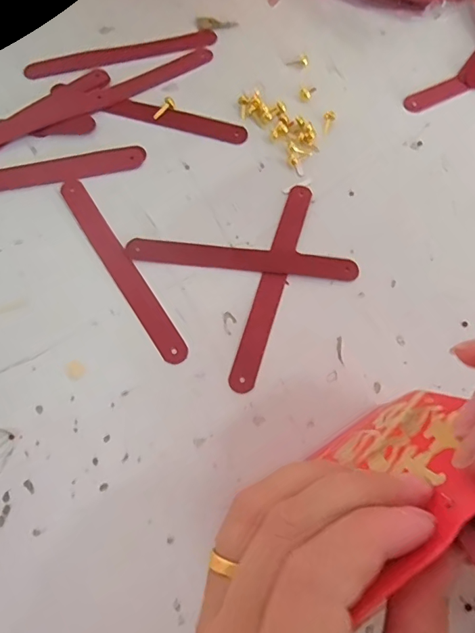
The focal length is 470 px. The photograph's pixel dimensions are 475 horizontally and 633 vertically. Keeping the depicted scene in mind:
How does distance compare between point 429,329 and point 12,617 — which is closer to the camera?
point 12,617

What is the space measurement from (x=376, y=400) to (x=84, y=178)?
0.21 metres

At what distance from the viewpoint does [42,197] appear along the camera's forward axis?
27.9cm

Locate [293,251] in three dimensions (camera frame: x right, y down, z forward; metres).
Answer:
(0.033, -0.038, 0.270)

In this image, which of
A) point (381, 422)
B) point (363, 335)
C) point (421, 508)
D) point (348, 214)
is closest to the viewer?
point (421, 508)

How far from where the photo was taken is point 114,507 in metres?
0.22

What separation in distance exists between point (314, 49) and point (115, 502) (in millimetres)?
311

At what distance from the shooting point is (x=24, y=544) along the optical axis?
0.701ft

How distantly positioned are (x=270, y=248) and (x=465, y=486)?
6.64 inches

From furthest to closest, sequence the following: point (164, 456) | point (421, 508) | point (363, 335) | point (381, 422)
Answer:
point (363, 335) > point (164, 456) > point (381, 422) > point (421, 508)

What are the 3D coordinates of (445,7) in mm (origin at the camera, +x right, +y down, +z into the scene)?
(151, -224, 338)

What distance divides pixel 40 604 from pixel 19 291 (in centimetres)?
15.6

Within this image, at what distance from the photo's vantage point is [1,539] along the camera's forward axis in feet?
0.70

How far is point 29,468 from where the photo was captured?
0.737 ft

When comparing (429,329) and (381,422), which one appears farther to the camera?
(429,329)

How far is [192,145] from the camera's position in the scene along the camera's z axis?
0.29m

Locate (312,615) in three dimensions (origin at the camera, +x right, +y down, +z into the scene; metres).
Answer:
(0.017, 0.068, 0.106)

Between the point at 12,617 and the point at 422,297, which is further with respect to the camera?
the point at 422,297

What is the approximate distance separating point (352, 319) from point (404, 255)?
0.05 m

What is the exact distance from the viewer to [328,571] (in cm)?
10.9

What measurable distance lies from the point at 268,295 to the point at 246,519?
0.14 meters

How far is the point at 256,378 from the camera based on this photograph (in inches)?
9.60

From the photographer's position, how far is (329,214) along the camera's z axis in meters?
0.28
